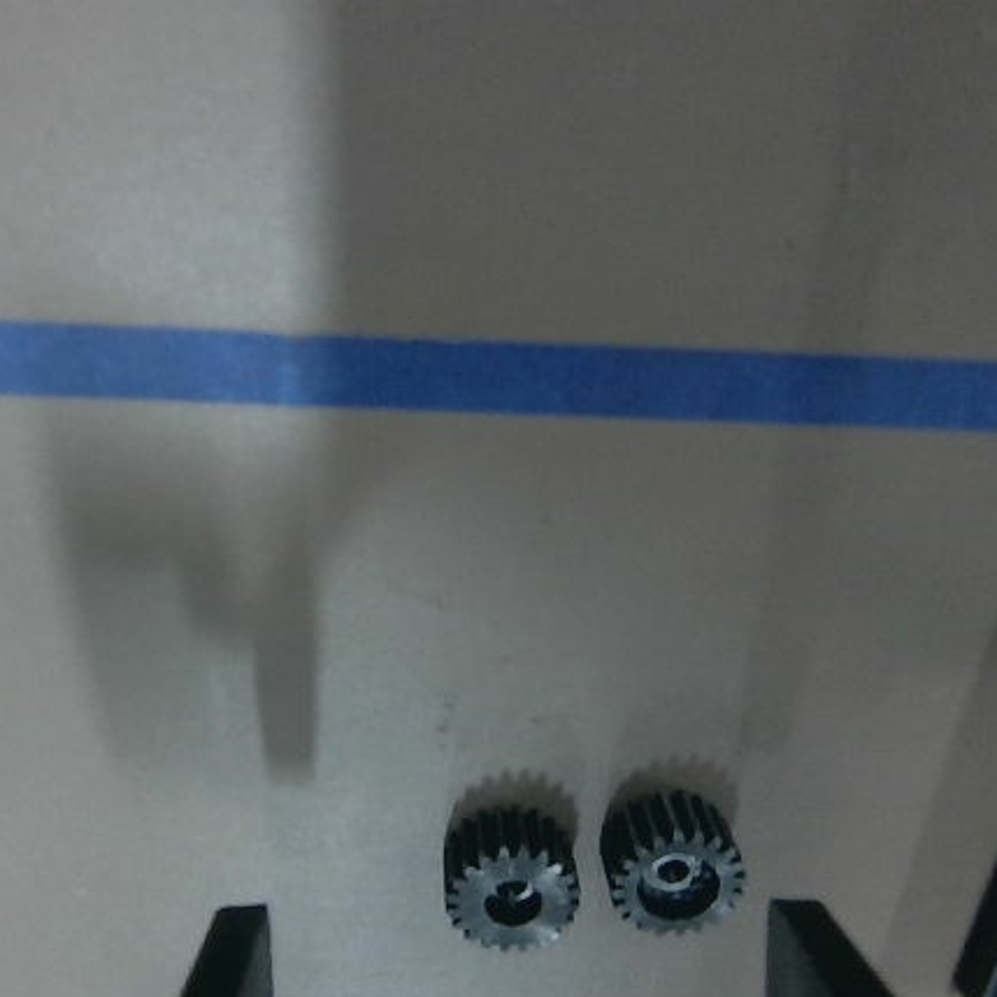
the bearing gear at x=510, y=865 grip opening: 2.1 centimeters.
